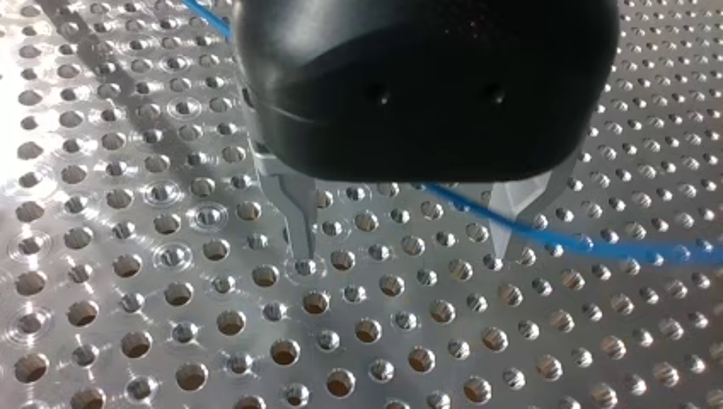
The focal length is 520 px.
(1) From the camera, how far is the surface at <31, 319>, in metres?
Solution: Roughly 0.159 m from the viewpoint.
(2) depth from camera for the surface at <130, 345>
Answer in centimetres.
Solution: 16.3 cm, roughly.
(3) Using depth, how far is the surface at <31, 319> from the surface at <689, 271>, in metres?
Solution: The distance is about 0.243 m.
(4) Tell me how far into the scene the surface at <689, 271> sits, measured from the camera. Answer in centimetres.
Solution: It's 21.5 cm away.
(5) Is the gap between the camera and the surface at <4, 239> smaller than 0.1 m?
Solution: no
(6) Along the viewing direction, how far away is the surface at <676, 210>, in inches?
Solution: The surface at <676, 210> sits about 9.2 in away.
